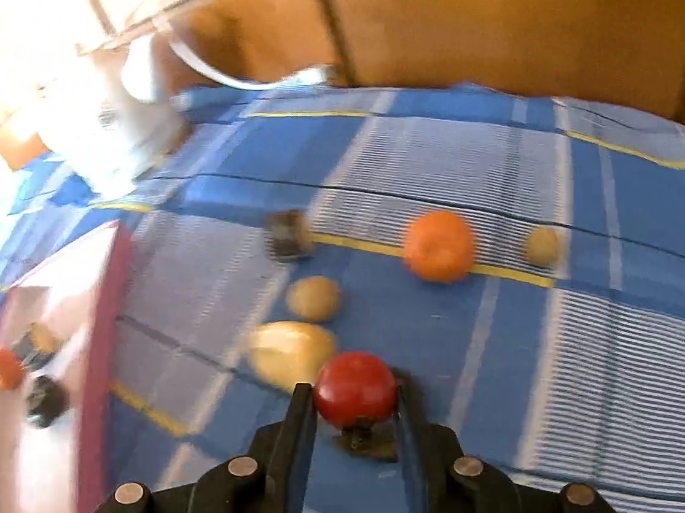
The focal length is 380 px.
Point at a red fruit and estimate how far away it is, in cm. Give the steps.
Pixel: (356, 386)
Edge pixels: (313, 390), (394, 390)
Size in pixels = 394 − 313 = 81 px
True size ≈ 2.4 cm
Depth = focal length × true size / size in pixels = 380 × 2.4 / 81 = 11.3 cm
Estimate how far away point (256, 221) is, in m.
0.28
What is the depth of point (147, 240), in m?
0.30
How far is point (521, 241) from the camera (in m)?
0.22
